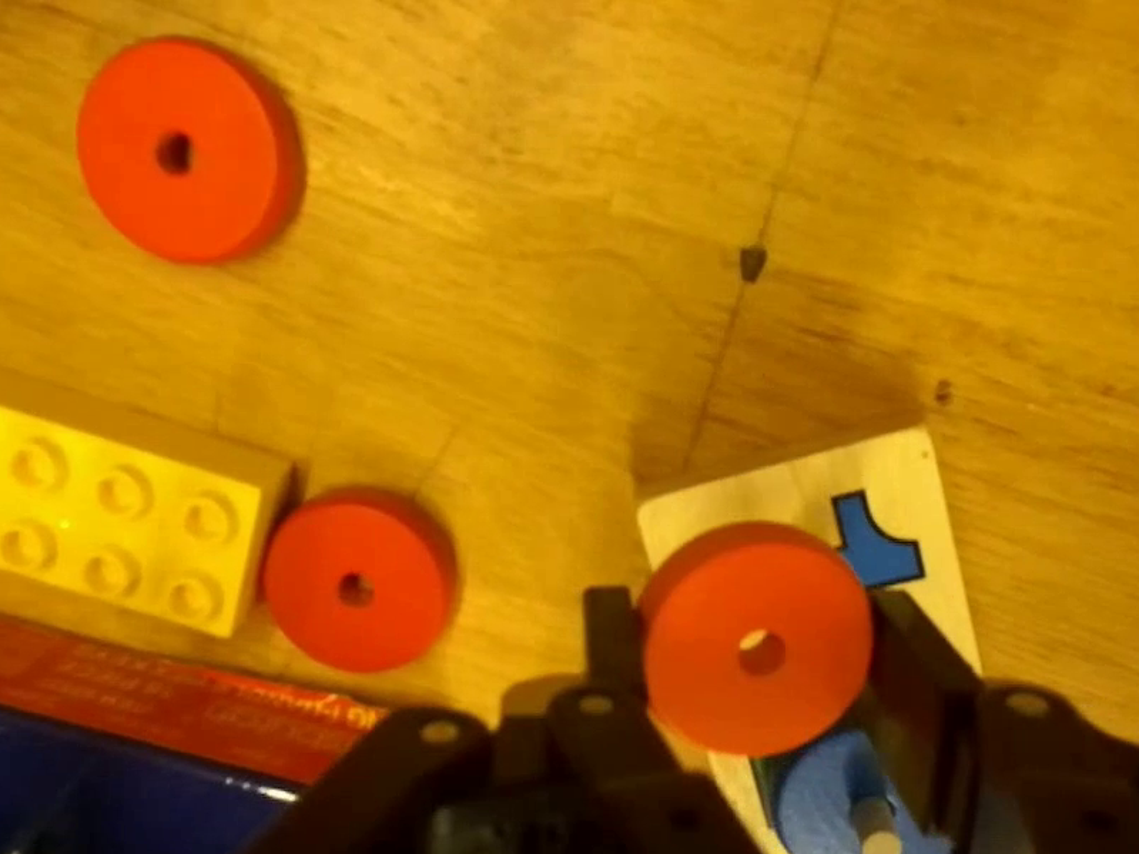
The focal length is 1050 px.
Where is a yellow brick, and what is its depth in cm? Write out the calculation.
Location: (79, 494)
Edge pixels: (57, 587), (113, 408)
Size in the image = √((113 - 57)² + (587 - 408)²) = 188 px
Actual size ≈ 3.5 cm
Distance = focal length × actual size / size in the image = 1050 × 3.5 / 188 = 19.5 cm
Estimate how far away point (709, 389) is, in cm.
19.3
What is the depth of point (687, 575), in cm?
15.8
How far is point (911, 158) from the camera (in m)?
0.178
